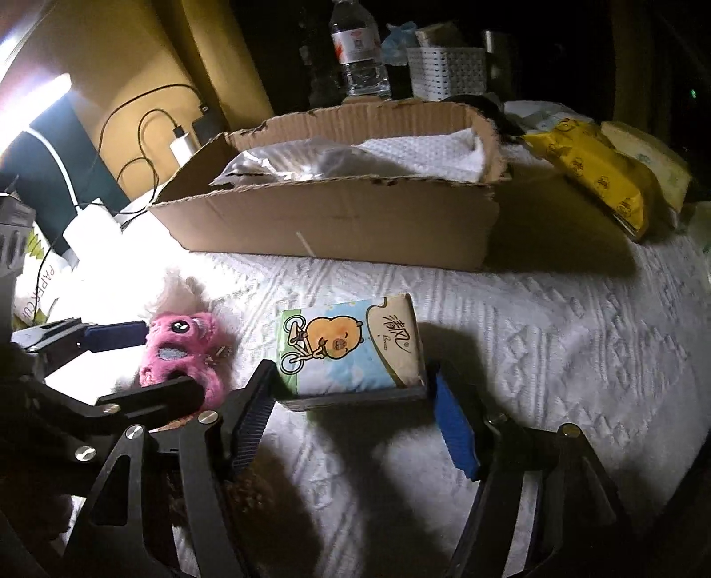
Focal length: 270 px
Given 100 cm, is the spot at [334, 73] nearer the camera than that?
Yep

